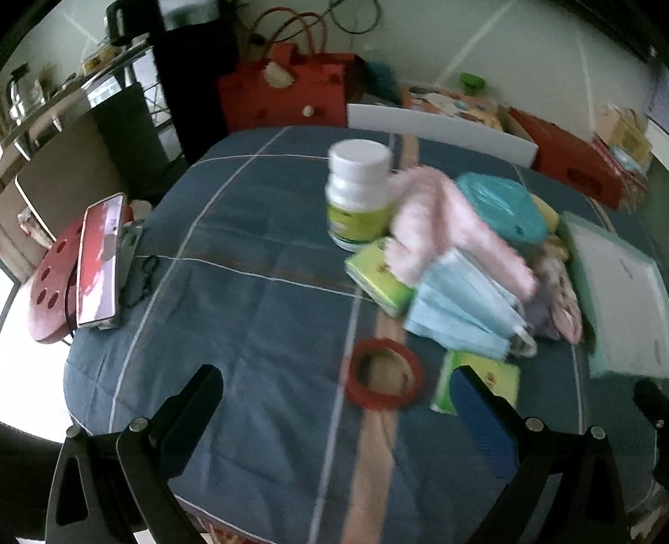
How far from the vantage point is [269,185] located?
1.214ft

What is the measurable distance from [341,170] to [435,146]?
32.0cm

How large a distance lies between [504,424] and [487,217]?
215 mm

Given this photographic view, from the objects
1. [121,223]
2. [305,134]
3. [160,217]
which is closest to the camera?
[121,223]

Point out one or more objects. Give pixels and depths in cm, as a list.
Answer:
- pill bottle (358,195): 25.7 cm

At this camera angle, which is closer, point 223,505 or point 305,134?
point 223,505

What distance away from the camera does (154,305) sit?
255 mm

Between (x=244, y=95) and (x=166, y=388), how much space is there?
1.994 feet

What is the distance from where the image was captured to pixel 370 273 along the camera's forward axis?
260 mm

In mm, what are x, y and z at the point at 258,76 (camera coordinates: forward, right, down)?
(475, -169, -446)

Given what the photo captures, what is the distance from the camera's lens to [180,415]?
0.062 metres

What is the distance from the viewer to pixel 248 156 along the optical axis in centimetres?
43.4

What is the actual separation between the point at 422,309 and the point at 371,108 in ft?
1.517

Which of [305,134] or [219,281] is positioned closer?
[219,281]

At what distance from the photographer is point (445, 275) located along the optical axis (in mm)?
229

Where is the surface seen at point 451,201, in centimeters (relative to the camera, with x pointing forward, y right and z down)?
(25.2, 11.9, -7.4)

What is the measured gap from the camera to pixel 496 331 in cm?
21.0

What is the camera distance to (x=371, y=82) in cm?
63.3
